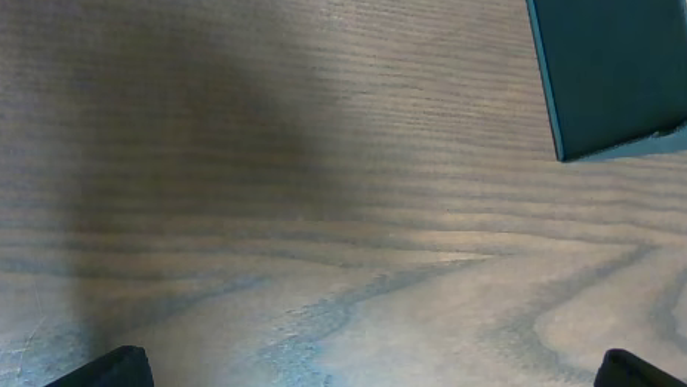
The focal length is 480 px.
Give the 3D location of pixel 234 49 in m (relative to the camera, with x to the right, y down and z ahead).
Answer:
(-0.047, -0.062, 0.211)

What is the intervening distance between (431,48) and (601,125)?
90 millimetres

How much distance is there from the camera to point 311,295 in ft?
0.667

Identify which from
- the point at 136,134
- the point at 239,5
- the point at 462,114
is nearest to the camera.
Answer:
the point at 136,134

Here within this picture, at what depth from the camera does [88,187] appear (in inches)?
7.32

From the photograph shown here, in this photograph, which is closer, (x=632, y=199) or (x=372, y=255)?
(x=372, y=255)

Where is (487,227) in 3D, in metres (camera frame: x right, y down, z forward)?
(0.071, 0.017, 0.234)

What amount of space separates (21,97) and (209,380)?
5.02 inches

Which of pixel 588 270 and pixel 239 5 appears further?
pixel 588 270

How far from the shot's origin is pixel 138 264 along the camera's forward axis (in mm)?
186

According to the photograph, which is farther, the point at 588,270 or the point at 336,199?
the point at 588,270

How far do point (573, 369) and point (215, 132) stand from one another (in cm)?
20.7

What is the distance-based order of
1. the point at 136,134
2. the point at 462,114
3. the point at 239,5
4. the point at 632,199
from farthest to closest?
the point at 632,199 → the point at 462,114 → the point at 239,5 → the point at 136,134

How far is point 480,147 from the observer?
240mm

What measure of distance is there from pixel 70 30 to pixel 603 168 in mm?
266

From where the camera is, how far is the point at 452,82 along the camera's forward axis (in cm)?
24.1

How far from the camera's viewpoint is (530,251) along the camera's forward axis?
0.239 metres

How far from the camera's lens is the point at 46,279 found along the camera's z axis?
0.581ft

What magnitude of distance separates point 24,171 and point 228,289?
3.37 inches

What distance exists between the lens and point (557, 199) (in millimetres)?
249

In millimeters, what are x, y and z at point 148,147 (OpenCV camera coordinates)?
(-77, -18, 194)

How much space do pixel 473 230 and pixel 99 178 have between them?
163 millimetres

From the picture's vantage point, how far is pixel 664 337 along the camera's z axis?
25.6 centimetres
